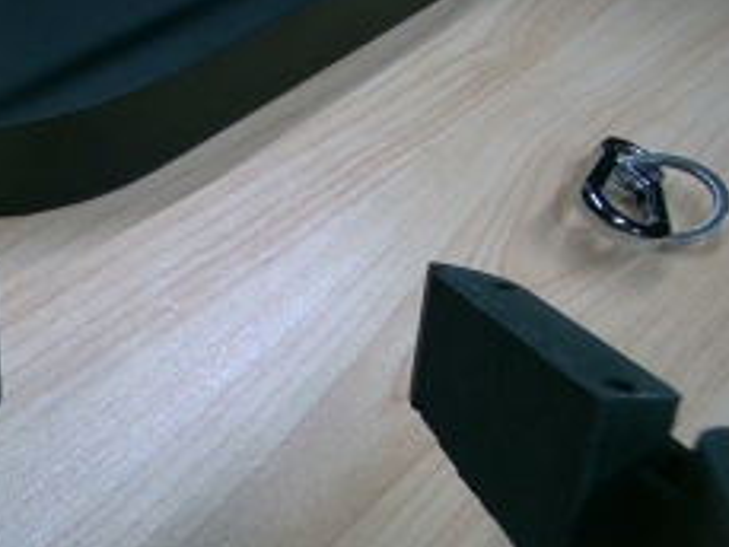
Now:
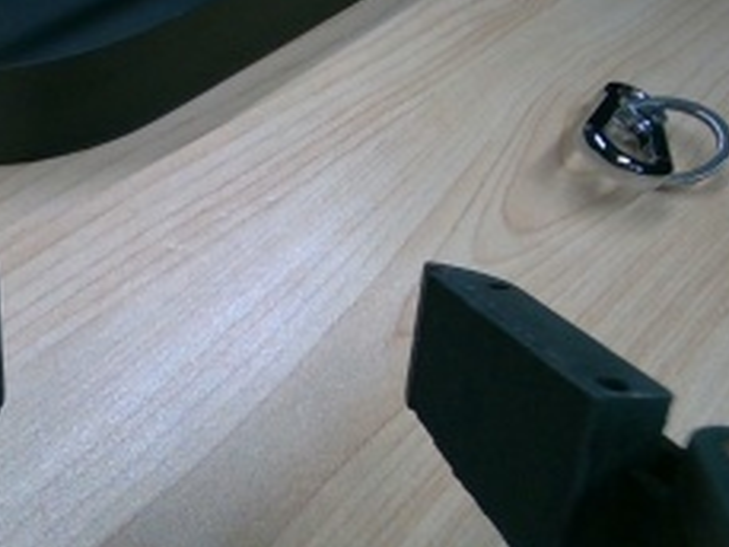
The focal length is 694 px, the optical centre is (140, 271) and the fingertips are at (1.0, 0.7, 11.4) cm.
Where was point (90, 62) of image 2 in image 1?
[87, 117]
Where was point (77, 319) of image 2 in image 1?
[72, 380]
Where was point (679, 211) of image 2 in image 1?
[677, 271]
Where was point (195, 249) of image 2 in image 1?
[191, 307]
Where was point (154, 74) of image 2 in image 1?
[151, 127]
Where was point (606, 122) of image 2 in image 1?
[604, 181]
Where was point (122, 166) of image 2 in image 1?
[119, 220]
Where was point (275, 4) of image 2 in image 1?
[273, 56]
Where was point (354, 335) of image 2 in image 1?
[350, 400]
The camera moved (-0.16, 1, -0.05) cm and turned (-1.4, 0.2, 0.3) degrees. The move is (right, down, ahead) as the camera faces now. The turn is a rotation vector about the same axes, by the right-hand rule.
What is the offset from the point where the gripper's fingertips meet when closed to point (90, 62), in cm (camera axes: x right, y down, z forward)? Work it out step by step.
Match in image 1: (87, 117)
Lens distortion: small
Without the rotation = (87, 117) rotated by (1.4, -0.2, -0.3) degrees = (83, 99)
Parallax in y = 99 − 62 = 37 px
Pixels from centre = 99 − 271 = -172 px
Depth = (focal length × move down − pixels from centre × move ahead) / parallax = (694 × 1 − (-172) × (-0.05)) / 37 = (694 − 8.6) / 37 = 685.4 / 37 = 18.5 cm
Right of the camera = (x − centre x) × depth / focal length = (90 − 140) × 18.5 / 694 = -1.3 cm
Down from the camera = (y − centre y) × depth / focal length = (62 − 271) × 18.5 / 694 = -5.6 cm
From the fingertips = (right, down, depth) − fingertips = (-1.3, -5.6, 18.5) − (1.0, 0.7, 11.4) = (-2.3, -6.3, 7.1) cm
Between the fingers? no
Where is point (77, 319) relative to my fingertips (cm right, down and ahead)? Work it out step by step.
Match in image 1: (72, 380)
Lens distortion: small
Without the rotation = (72, 380) rotated by (1.4, -0.2, -0.3) degrees = (70, 363)
Parallax in y = 363 − 319 = 44 px
Pixels from centre = 363 − 271 = 92 px
Depth = (focal length × move down − pixels from centre × move ahead) / parallax = (694 × 1 − 92 × (-0.05)) / 44 = (694 − (-4.6)) / 44 = 698.6 / 44 = 15.9 cm
Right of the camera = (x − centre x) × depth / focal length = (77 − 140) × 15.9 / 694 = -1.4 cm
Down from the camera = (y − centre y) × depth / focal length = (319 − 271) × 15.9 / 694 = 1.1 cm
From the fingertips = (right, down, depth) − fingertips = (-1.4, 1.1, 15.9) − (1.0, 0.7, 11.4) = (-2.4, 0.4, 4.5) cm
Between the fingers? no
